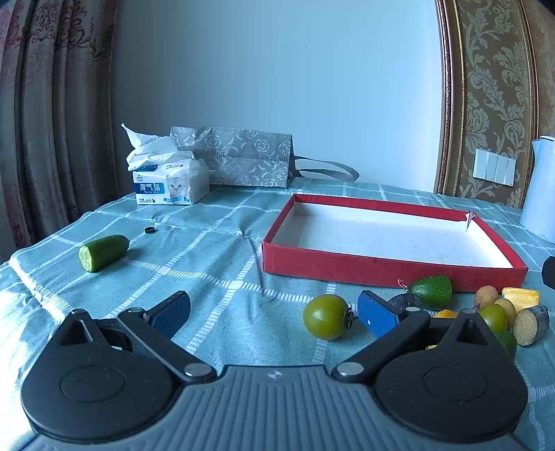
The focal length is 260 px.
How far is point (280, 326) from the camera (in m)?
0.198
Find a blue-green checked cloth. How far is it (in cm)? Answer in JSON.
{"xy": [215, 249], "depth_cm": 31.1}
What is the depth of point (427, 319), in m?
0.081
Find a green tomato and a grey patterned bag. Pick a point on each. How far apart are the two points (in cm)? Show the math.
Green tomato: pixel (326, 316), depth ~ 17.3 cm
Grey patterned bag: pixel (243, 155), depth ~ 54.8 cm
Offset in the image plane ~ 24.7 cm
Depth offset = 54.8 - 17.3 = 37.5 cm
Total distance = sqrt(offset in the image plane**2 + depth offset**2) = sqrt(24.7**2 + 37.5**2) = 44.9 cm
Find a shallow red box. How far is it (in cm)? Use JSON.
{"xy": [392, 272], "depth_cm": 22.8}
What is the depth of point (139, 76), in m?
0.818
